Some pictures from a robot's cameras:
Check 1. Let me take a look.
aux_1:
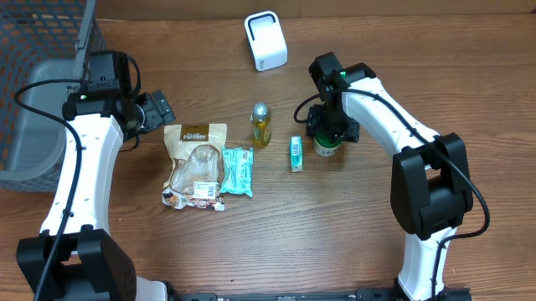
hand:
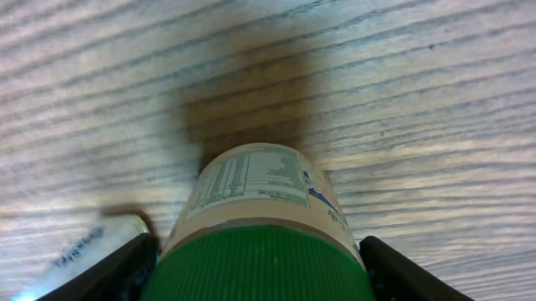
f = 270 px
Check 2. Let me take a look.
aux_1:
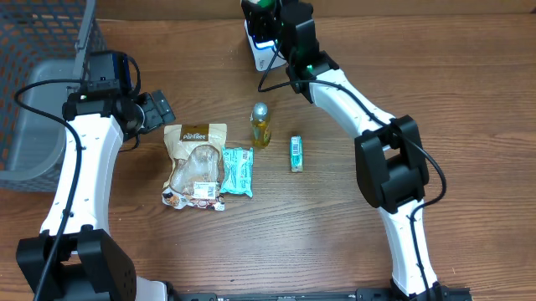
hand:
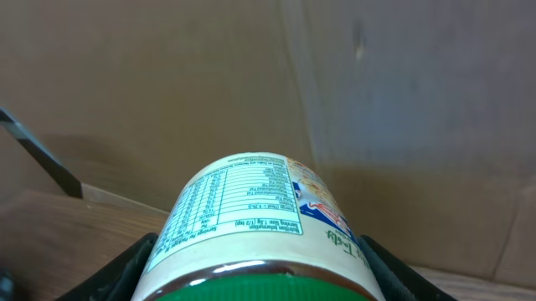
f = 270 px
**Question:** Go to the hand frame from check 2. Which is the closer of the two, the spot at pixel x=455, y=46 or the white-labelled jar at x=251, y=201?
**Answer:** the white-labelled jar at x=251, y=201

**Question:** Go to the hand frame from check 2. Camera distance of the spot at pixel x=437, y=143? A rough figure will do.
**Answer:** approx. 18 centimetres

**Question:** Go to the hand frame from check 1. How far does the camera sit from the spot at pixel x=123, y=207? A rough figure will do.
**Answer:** approx. 14 centimetres

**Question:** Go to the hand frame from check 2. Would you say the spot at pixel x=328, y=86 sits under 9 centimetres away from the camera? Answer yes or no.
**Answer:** no

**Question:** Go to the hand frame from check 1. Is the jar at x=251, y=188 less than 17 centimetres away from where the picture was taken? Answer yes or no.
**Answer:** yes

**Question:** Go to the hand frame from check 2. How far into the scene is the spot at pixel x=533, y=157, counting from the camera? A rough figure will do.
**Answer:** approx. 16 centimetres

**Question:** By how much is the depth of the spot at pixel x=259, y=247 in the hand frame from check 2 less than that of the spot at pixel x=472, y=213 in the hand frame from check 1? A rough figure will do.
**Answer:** 8 centimetres

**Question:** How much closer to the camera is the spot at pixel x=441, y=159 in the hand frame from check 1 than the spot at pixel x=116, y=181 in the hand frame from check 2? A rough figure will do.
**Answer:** 38 centimetres

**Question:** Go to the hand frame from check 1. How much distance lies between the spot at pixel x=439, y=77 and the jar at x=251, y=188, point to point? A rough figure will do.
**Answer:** approx. 9 centimetres

